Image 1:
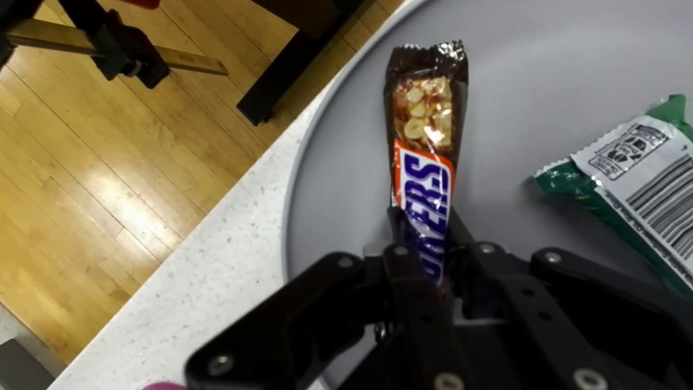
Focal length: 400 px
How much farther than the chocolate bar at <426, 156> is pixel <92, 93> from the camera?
by 39.4 in
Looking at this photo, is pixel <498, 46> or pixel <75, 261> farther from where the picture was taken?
The more distant is pixel <75, 261>.
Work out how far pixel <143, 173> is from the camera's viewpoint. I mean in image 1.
Pixel <143, 173> sits about 46.7 in away.
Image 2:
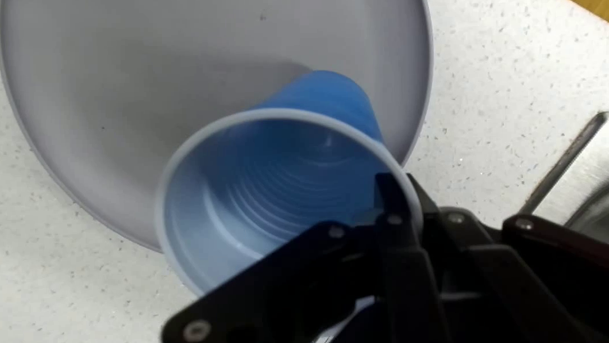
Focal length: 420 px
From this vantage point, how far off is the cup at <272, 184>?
Around 8.5 in.
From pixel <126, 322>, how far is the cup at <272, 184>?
It comes to 8.4 in.
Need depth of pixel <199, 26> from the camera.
Its depth is about 10.3 in.
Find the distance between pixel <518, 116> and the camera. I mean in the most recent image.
Depth: 10.5 in.
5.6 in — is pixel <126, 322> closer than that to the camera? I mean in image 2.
no
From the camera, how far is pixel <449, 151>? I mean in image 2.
The camera is 11.0 in from pixel <449, 151>.
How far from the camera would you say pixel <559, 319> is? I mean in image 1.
Roughly 3.3 in from the viewpoint.
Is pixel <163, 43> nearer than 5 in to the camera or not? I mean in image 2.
no
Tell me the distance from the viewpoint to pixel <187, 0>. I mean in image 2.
10.1 in or so.
